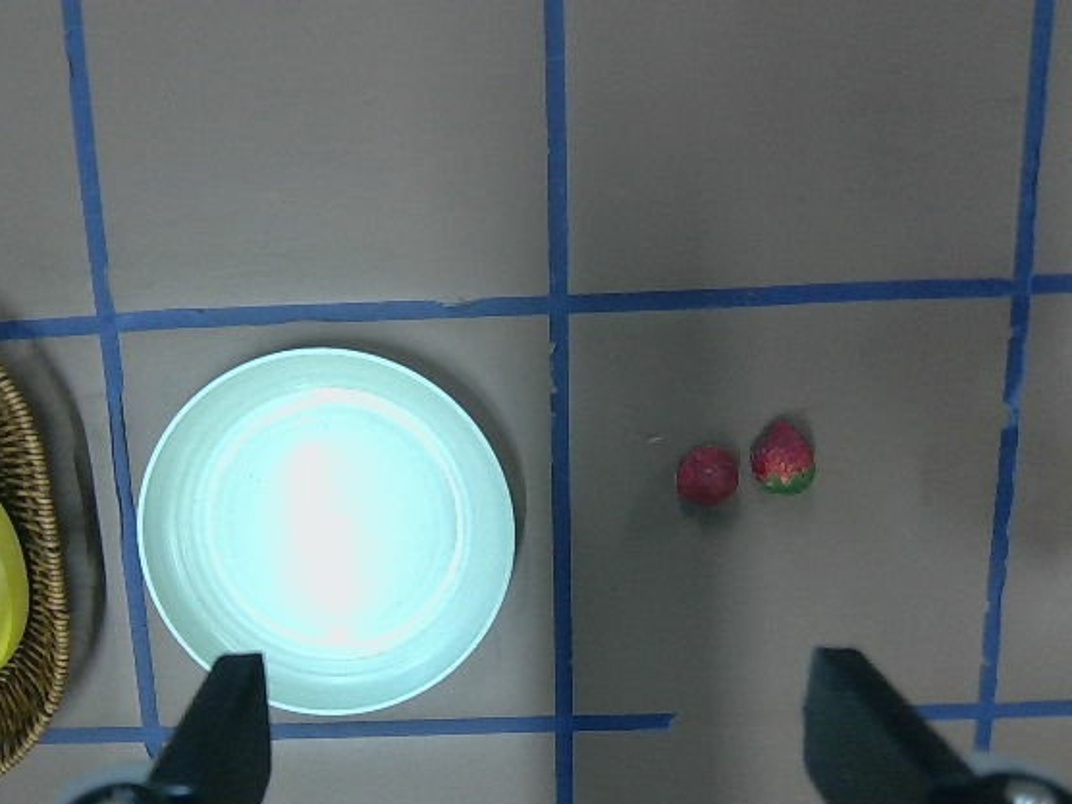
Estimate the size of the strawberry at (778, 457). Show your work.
Real size ≈ 3.5 cm
Edges: (759, 438), (808, 487)
Apparent size = √((808 − 759)² + (487 − 438)²) = 69 px
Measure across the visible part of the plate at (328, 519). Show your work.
Real size ≈ 19.7 cm
Edges: (160, 438), (493, 618)
Apparent size = √((493 − 160)² + (618 − 438)²) = 379 px
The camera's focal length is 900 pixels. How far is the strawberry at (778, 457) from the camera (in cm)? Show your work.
Depth = focal length × real size ÷ apparent size = 900 × 3.5 ÷ 69 = 45.7 cm
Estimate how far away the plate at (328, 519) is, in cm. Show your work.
Depth = focal length × real size ÷ apparent size = 900 × 19.7 ÷ 379 = 46.8 cm
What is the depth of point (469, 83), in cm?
44.7
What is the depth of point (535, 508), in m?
0.49
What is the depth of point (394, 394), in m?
0.46
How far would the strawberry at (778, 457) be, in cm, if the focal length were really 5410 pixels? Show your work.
Depth = focal length × real size ÷ apparent size = 5410 × 3.5 ÷ 69 = 274.4 cm
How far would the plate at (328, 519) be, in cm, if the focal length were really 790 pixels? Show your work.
Depth = focal length × real size ÷ apparent size = 790 × 19.7 ÷ 379 = 41.1 cm
